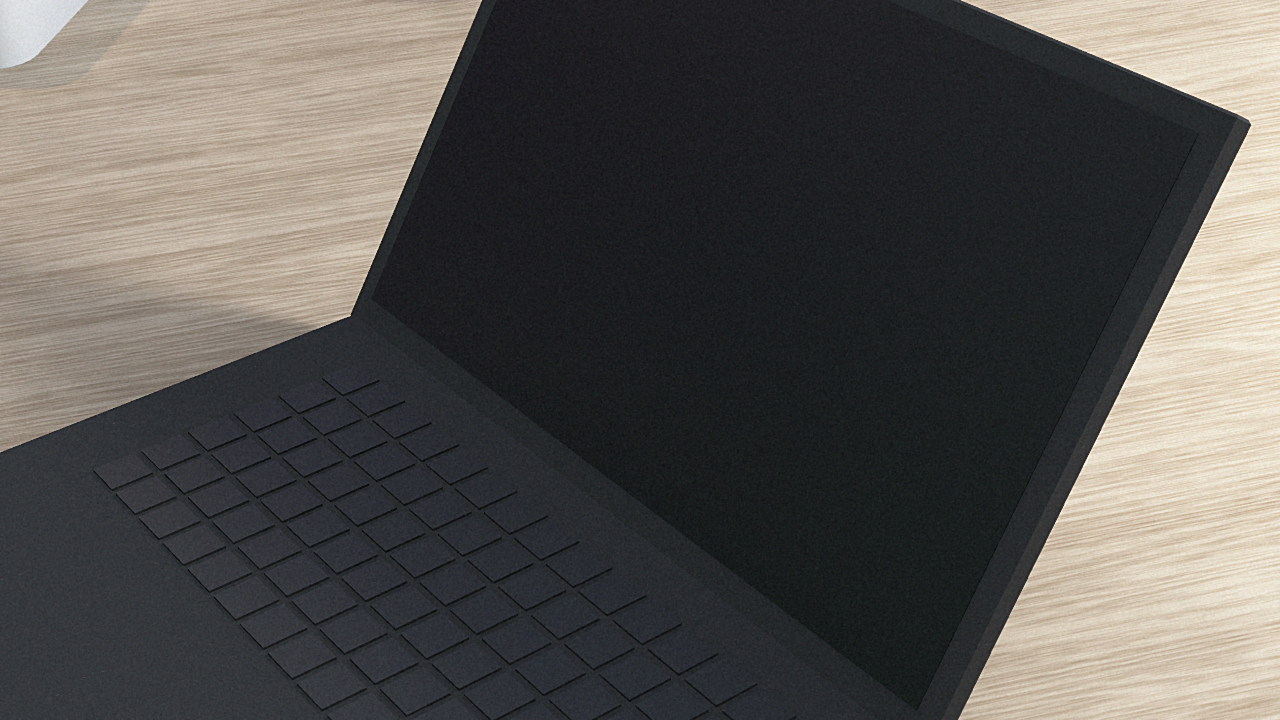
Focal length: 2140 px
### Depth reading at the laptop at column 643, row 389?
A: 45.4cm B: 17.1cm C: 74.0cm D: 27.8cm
C: 74.0cm

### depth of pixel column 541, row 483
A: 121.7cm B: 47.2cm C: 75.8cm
C: 75.8cm

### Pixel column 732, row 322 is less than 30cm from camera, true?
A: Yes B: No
B: No

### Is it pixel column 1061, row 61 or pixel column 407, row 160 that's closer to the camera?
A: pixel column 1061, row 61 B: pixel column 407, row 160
A: pixel column 1061, row 61

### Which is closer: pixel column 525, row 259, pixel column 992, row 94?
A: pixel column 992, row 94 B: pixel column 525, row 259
A: pixel column 992, row 94

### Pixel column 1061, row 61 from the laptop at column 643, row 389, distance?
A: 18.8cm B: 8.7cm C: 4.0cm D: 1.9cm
A: 18.8cm

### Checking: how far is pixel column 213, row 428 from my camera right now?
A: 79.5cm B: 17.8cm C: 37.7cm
A: 79.5cm

